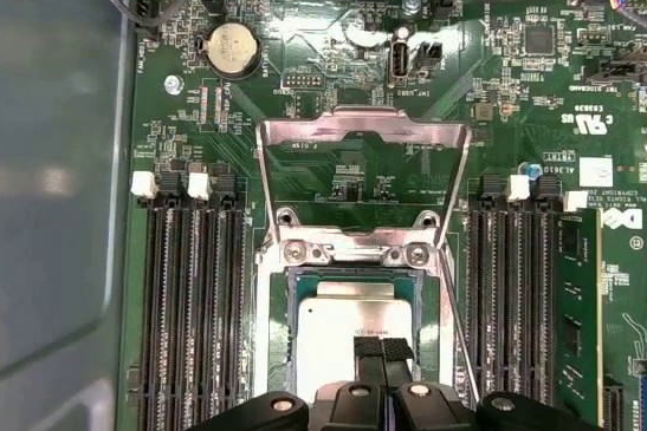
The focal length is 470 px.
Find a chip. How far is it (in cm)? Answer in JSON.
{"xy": [538, 36], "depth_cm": 18.8}
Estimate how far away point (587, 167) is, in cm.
18.4
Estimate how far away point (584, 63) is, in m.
0.188
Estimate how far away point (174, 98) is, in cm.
18.7
